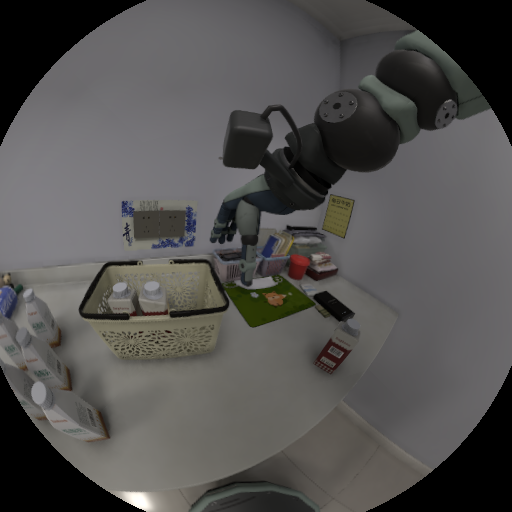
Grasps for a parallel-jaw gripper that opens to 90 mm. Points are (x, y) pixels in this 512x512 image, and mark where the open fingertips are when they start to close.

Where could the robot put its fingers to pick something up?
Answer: [[331, 326], [360, 343]]

